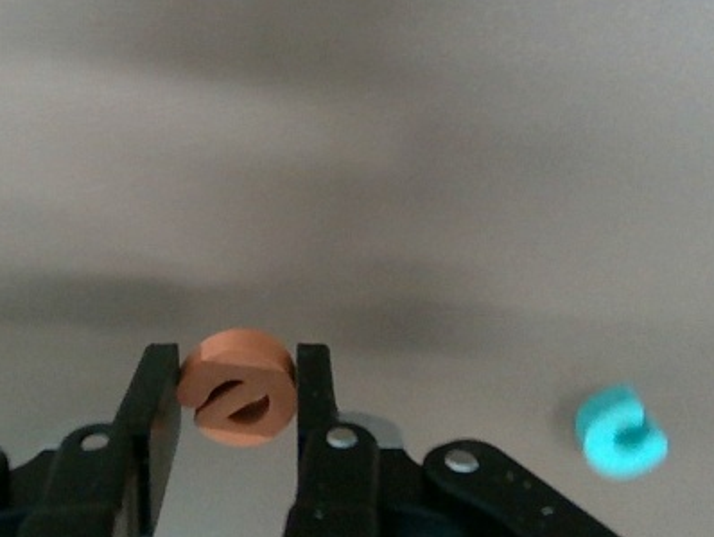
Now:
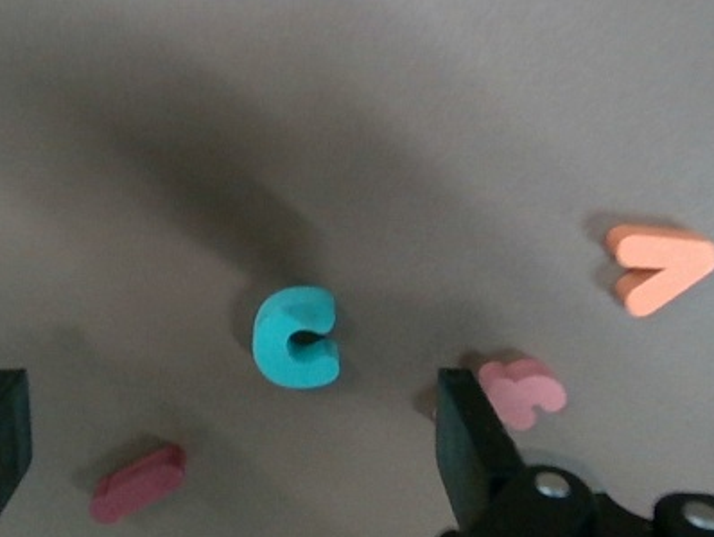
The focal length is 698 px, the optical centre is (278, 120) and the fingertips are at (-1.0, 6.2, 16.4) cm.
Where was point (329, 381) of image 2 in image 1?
[658, 461]
